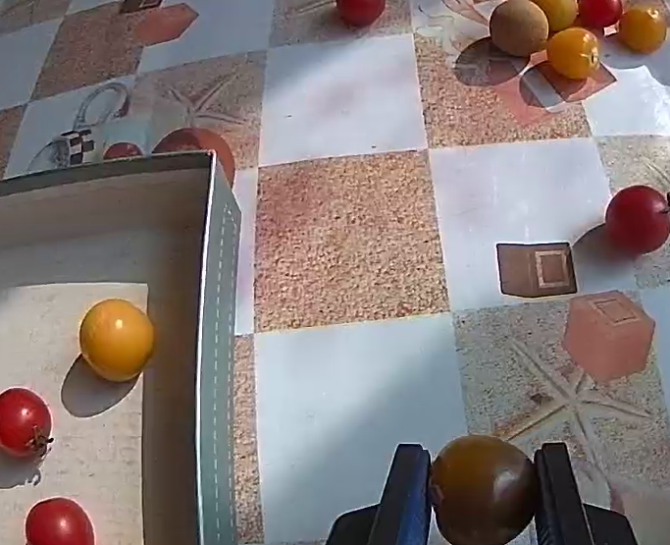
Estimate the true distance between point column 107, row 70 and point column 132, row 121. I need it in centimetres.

It comes to 4.5cm.

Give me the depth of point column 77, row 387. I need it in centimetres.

It's roughly 19.4cm from the lens.

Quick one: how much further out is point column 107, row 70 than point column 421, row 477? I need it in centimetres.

by 16.1cm

